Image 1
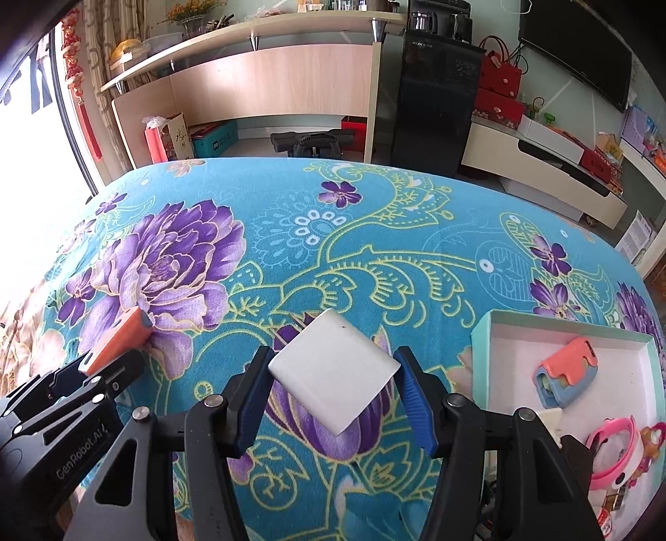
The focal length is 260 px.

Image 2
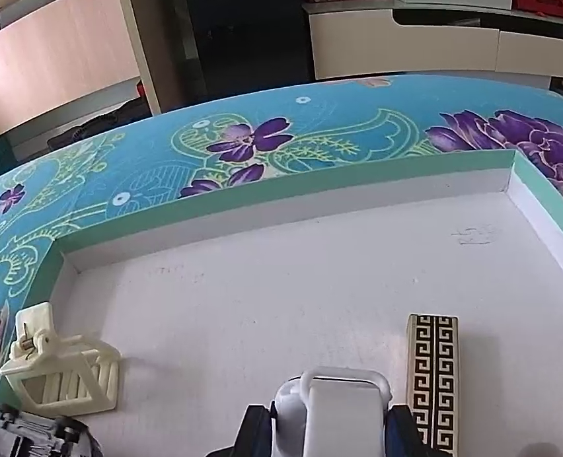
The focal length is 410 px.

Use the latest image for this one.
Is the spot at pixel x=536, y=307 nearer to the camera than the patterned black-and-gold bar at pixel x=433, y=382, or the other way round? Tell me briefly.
The patterned black-and-gold bar at pixel x=433, y=382, I think.
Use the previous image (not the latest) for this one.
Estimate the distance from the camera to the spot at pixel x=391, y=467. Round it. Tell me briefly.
0.11m.
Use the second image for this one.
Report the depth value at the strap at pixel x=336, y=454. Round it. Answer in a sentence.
That's 0.08m.
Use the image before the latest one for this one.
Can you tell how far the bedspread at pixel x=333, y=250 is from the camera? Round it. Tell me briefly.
Depth: 0.20m.
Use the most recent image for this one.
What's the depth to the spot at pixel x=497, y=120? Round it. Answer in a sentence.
That's 0.30m.
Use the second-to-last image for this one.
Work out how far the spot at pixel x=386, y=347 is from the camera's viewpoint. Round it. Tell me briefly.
0.16m.
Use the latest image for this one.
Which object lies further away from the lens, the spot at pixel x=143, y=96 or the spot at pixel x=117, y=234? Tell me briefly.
The spot at pixel x=143, y=96.
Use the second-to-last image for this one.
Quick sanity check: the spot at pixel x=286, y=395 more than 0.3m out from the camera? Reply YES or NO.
NO
